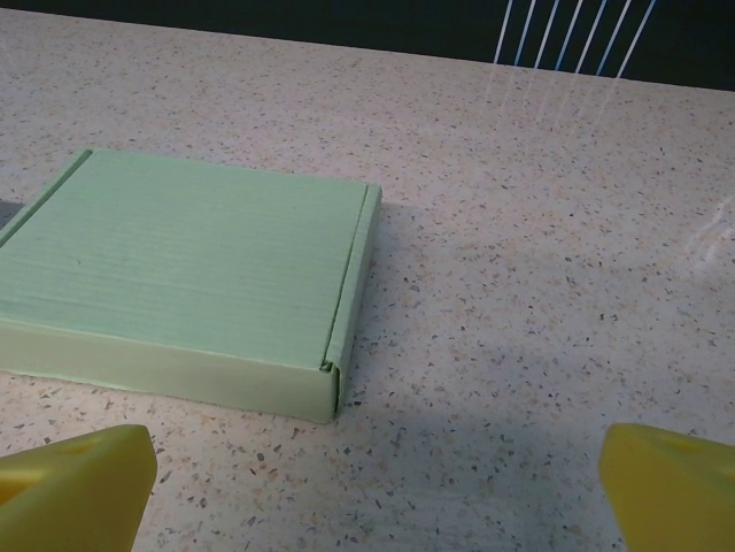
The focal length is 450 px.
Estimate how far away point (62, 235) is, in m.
0.186
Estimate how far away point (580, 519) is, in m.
0.163
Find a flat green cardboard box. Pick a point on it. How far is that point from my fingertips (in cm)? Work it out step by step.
Where the fingertips would meet: pixel (375, 447), depth ≈ 9.3 cm
Flat green cardboard box: pixel (185, 270), depth ≈ 17.6 cm
Forward = object depth - fingertip depth = 17.6 - 9.3 = 8.3 cm
Right of the fingertips ≈ -7.4 cm
Down from the fingertips ≈ -3.8 cm
Straight-line distance = sqrt(forward^2 + right^2 + down^2) = sqrt(8.3^2 + (-7.4)^2 + (-3.8)^2) = 11.8 cm
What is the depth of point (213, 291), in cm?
17.0
